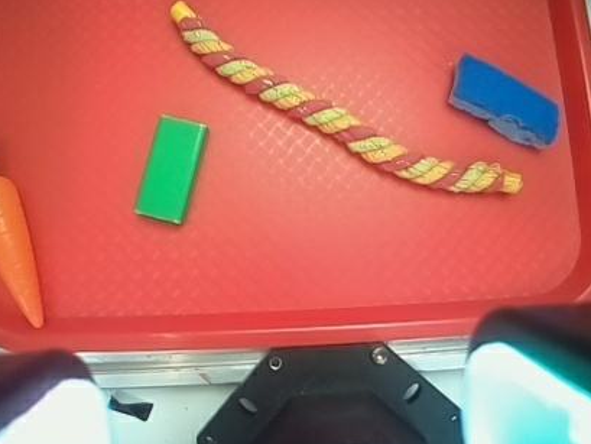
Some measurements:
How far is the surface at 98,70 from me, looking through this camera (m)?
Approximately 0.308 m.
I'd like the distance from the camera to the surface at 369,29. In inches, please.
Approximately 12.3 in.
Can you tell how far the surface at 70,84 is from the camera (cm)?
Approximately 30.8 cm.
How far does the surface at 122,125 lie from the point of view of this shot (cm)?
Approximately 30.8 cm.
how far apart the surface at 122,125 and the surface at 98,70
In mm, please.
Approximately 42 mm.
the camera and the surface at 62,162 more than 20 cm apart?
Yep.
